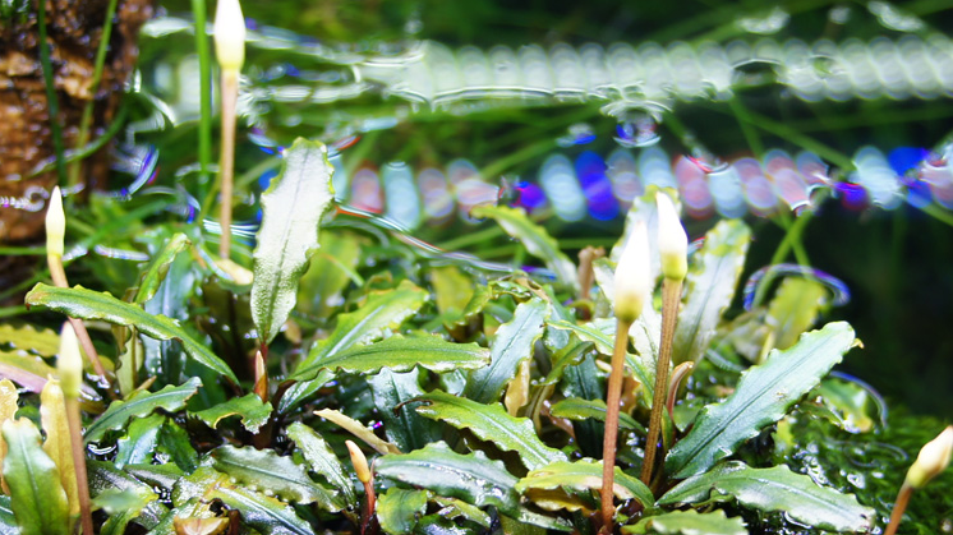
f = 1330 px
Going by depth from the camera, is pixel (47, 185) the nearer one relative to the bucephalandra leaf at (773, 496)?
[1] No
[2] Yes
[1] No
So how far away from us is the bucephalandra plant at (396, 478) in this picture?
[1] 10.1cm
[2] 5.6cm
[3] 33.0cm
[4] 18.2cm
[4] 18.2cm
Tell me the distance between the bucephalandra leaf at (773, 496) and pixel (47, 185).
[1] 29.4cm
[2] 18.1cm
[2] 18.1cm
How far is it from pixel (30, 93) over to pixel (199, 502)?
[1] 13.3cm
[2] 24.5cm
[1] 13.3cm
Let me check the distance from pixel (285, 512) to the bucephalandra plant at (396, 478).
1.8cm.
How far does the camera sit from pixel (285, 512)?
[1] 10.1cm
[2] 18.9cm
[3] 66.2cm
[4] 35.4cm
[2] 18.9cm
